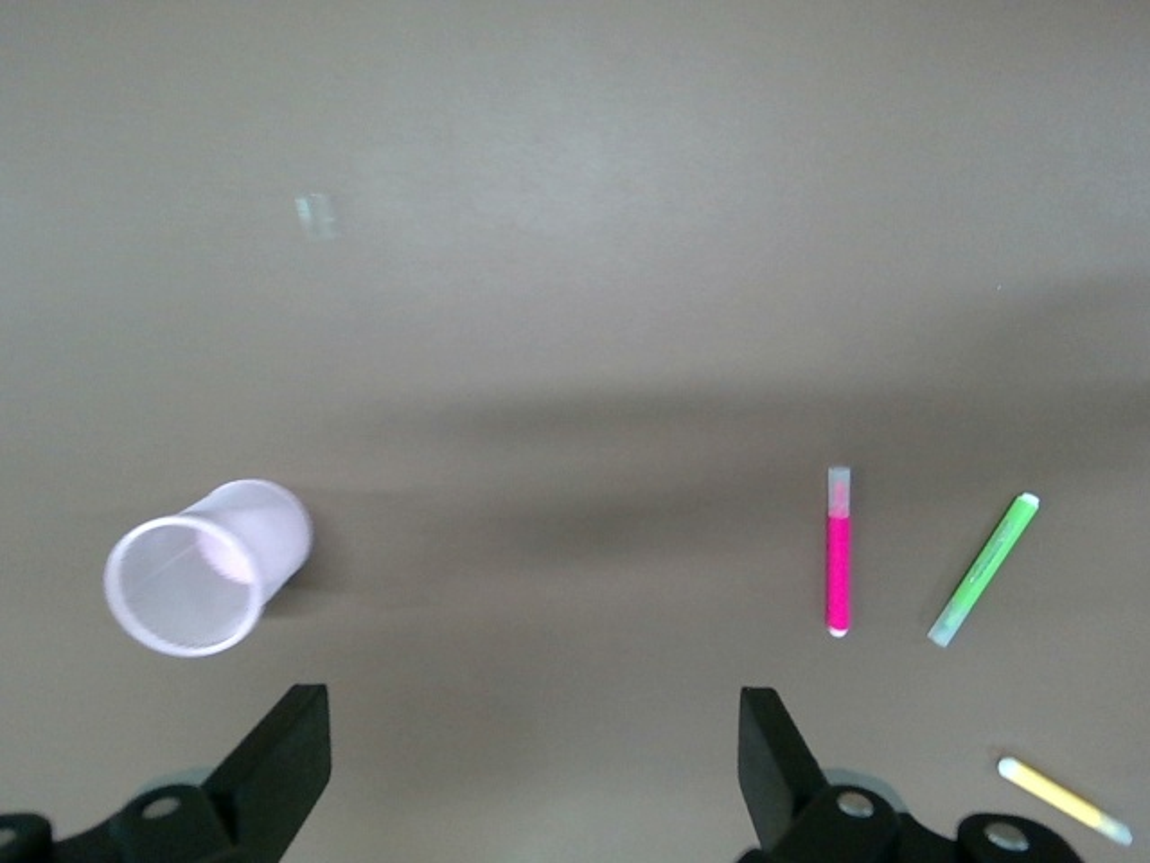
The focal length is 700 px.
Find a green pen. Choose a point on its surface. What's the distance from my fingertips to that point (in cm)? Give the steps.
Where the fingertips would meet: at (536, 702), depth ≈ 16.4 cm
Green pen: at (985, 569), depth ≈ 51.5 cm
Forward = object depth - fingertip depth = 51.5 - 16.4 = 35.1 cm
Right of the fingertips ≈ 31.2 cm
Down from the fingertips ≈ 3.4 cm
Straight-line distance = √(forward² + right² + down²) = √(35.1² + 31.2² + 3.4²) = 47.1 cm
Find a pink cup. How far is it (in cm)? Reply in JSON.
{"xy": [203, 569], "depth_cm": 49.9}
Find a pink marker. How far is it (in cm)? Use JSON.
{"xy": [836, 551], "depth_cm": 51.6}
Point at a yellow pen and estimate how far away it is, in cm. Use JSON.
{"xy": [1062, 802], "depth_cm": 56.4}
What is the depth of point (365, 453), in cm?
49.8
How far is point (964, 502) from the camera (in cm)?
51.4
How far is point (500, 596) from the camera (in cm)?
52.5
